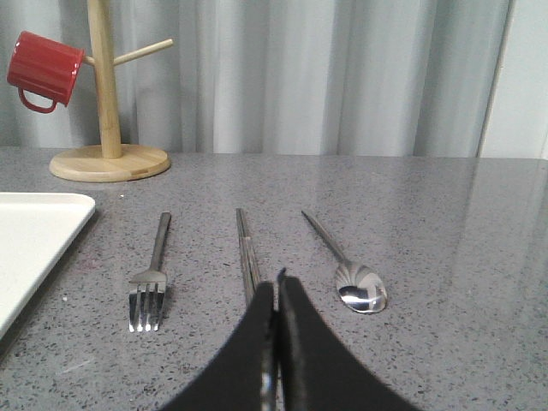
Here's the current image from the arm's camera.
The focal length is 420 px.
- end effector lateral offset to the fork seen at [152, 274]: 0.090 m to the left
- distance from fingertips to the spoon seen at [355, 283]: 0.204 m
- the fork seen at [152, 274] ahead of fingertips along the tool axis: 0.167 m
